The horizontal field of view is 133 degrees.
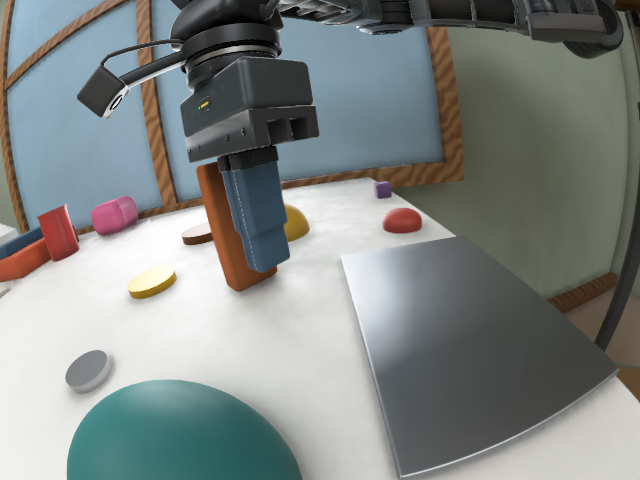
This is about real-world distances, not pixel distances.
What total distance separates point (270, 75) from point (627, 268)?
3.164 ft

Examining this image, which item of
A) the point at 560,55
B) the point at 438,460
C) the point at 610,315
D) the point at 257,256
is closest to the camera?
the point at 438,460

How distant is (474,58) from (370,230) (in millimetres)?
838

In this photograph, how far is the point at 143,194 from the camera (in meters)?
0.75

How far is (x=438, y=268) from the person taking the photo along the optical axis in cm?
22.4

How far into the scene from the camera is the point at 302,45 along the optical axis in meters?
0.63

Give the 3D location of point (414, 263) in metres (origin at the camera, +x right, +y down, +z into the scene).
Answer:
(0.085, 0.021, 0.239)

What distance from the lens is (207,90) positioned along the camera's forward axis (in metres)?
0.14

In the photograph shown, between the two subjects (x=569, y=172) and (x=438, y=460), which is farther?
(x=569, y=172)

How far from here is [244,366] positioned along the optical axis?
0.16 meters

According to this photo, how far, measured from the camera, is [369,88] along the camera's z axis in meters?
0.68

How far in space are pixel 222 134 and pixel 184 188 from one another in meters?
0.70

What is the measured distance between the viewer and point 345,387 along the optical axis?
13.4 cm

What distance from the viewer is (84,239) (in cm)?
65.2

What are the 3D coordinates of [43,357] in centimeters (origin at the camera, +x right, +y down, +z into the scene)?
(-27.3, 11.6, 15.6)

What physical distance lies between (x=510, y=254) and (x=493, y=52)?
801 millimetres

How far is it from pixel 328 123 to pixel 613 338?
157.5cm

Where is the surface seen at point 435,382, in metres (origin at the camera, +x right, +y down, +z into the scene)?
(0.058, 0.072, 0.119)

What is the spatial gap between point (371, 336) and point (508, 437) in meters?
0.10

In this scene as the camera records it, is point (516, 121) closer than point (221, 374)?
No

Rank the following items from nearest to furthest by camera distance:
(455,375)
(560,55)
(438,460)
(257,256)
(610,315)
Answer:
(438,460), (455,375), (257,256), (610,315), (560,55)

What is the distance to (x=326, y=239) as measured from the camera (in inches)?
13.56

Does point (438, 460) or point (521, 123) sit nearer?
point (438, 460)
